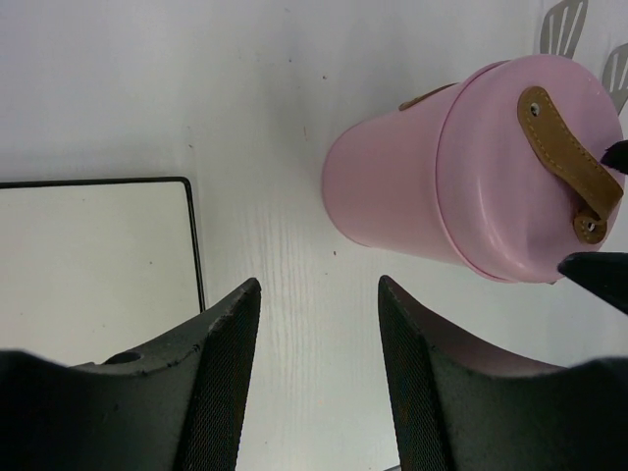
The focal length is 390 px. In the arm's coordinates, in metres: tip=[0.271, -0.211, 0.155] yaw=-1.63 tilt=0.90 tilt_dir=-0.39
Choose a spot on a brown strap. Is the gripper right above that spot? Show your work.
Brown strap: pixel (559, 151)
Spot straight below the gripper: (241, 254)
Error right in the image: about 0.105 m
Error up in the image: about 0.054 m
Image right, in the arm's axes = (cos(yaw), sin(yaw)) = (cos(-1.63), sin(-1.63)) = (-0.059, -0.998)
Image up, in the arm's axes = (-sin(yaw), cos(yaw)) = (0.998, -0.059)
Move = error right * image right + error up * image up = 0.105 * (-0.059, -0.998) + 0.054 * (0.998, -0.059) = (0.048, -0.108) m
Target = tip + move = (0.271, -0.211) + (0.048, -0.108) = (0.319, -0.319) m
Length of the move = sqrt(0.048^2 + (-0.108)^2) = 0.118 m
Lined up (within 0.02 m)? 0.118 >= 0.02, so no
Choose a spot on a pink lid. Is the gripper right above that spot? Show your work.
Pink lid: pixel (506, 210)
Spot straight below the gripper: (241, 254)
Error right in the image: about 0.080 m
Error up in the image: about 0.029 m
Image right, in the arm's axes = (cos(yaw), sin(yaw)) = (cos(-1.63), sin(-1.63)) = (-0.059, -0.998)
Image up, in the arm's axes = (-sin(yaw), cos(yaw)) = (0.998, -0.059)
Move = error right * image right + error up * image up = 0.080 * (-0.059, -0.998) + 0.029 * (0.998, -0.059) = (0.024, -0.082) m
Target = tip + move = (0.271, -0.211) + (0.024, -0.082) = (0.295, -0.293) m
Length of the move = sqrt(0.024^2 + (-0.082)^2) = 0.085 m
Lined up (within 0.02 m)? 0.085 >= 0.02, so no
